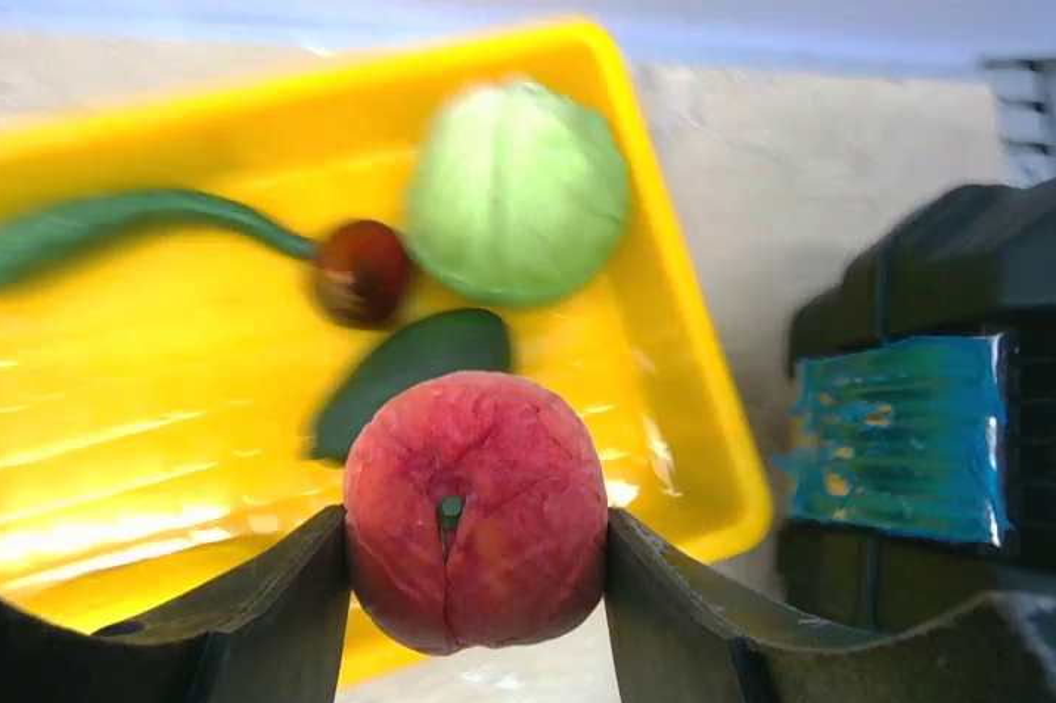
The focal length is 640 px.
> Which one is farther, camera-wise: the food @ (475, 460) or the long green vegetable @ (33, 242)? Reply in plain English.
Checking the food @ (475, 460) against the long green vegetable @ (33, 242), the farther from the camera turns out to be the long green vegetable.
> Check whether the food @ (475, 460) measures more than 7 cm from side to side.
no
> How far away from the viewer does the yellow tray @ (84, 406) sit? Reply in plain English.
From where the picture was taken, the yellow tray @ (84, 406) is about 29.6 cm away.
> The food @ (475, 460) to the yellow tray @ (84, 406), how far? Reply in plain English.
The estimated distance from the yellow tray @ (84, 406) to the food @ (475, 460) is 25.5 cm.
